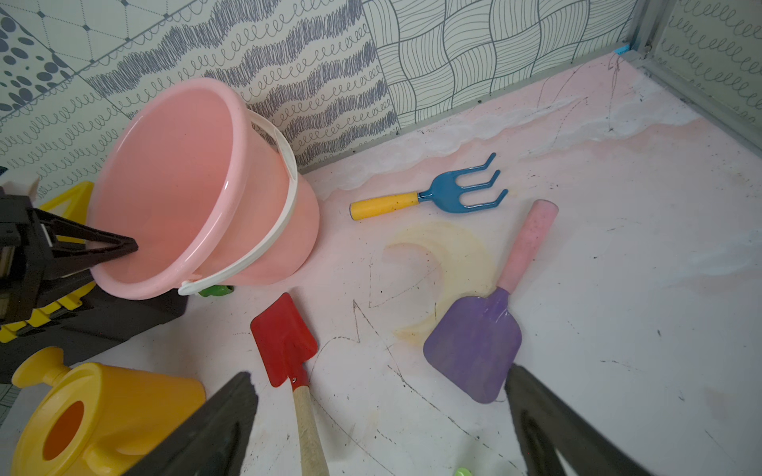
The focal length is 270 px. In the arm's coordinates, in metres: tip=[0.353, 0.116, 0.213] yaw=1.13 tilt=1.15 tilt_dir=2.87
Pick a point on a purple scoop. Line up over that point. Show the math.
Purple scoop: pixel (469, 348)
Spot straight below the gripper: (452, 426)
Error right in the image ≈ 0.028 m
Error up in the image ≈ 0.058 m
Image right, in the arm's axes = (cos(yaw), sin(yaw)) = (cos(1.13), sin(1.13)) = (0.427, 0.904)
Image up, in the arm's axes = (-sin(yaw), cos(yaw)) = (-0.904, 0.427)
Move = error right * image right + error up * image up = 0.028 * (0.427, 0.904) + 0.058 * (-0.904, 0.427) = (-0.040, 0.050) m
Goal = tip + move = (0.353, 0.116) + (-0.040, 0.050) = (0.313, 0.166) m
Distance to move = sqrt((-0.040)^2 + 0.050^2) = 0.064 m
Already lined up (within 0.02 m)? 0.064 >= 0.02, so no
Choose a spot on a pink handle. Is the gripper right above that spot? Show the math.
Pink handle: pixel (543, 212)
Spot straight below the gripper: (452, 426)
Error right in the image ≈ 0.127 m
Error up in the image ≈ 0.171 m
Image right, in the arm's axes = (cos(yaw), sin(yaw)) = (cos(1.13), sin(1.13)) = (0.427, 0.904)
Image up, in the arm's axes = (-sin(yaw), cos(yaw)) = (-0.904, 0.427)
Move = error right * image right + error up * image up = 0.127 * (0.427, 0.904) + 0.171 * (-0.904, 0.427) = (-0.100, 0.188) m
Goal = tip + move = (0.353, 0.116) + (-0.100, 0.188) = (0.253, 0.304) m
Distance to move = sqrt((-0.100)^2 + 0.188^2) = 0.213 m
Lined up (within 0.02 m)? 0.213 >= 0.02, so no
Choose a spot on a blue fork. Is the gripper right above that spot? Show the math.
Blue fork: pixel (445, 192)
Spot straight below the gripper: (452, 426)
Error right in the image ≈ 0.033 m (as if seen from straight overhead; perspective puts the point's pixel left of the landing spot)
Error up in the image ≈ 0.248 m
Image right, in the arm's axes = (cos(yaw), sin(yaw)) = (cos(1.13), sin(1.13)) = (0.427, 0.904)
Image up, in the arm's axes = (-sin(yaw), cos(yaw)) = (-0.904, 0.427)
Move = error right * image right + error up * image up = 0.033 * (0.427, 0.904) + 0.248 * (-0.904, 0.427) = (-0.210, 0.136) m
Goal = tip + move = (0.353, 0.116) + (-0.210, 0.136) = (0.143, 0.252) m
Distance to move = sqrt((-0.210)^2 + 0.136^2) = 0.250 m
Lined up (within 0.02 m)? 0.250 >= 0.02, so no
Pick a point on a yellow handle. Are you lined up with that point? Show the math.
Yellow handle: pixel (366, 209)
Spot straight below the gripper: (452, 426)
Error right in the image ≈ -0.079 m
Error up in the image ≈ 0.242 m
Image right, in the arm's axes = (cos(yaw), sin(yaw)) = (cos(1.13), sin(1.13)) = (0.427, 0.904)
Image up, in the arm's axes = (-sin(yaw), cos(yaw)) = (-0.904, 0.427)
Move = error right * image right + error up * image up = -0.079 * (0.427, 0.904) + 0.242 * (-0.904, 0.427) = (-0.253, 0.032) m
Goal = tip + move = (0.353, 0.116) + (-0.253, 0.032) = (0.100, 0.148) m
Distance to move = sqrt((-0.253)^2 + 0.032^2) = 0.255 m
Lined up (within 0.02 m)? 0.255 >= 0.02, so no
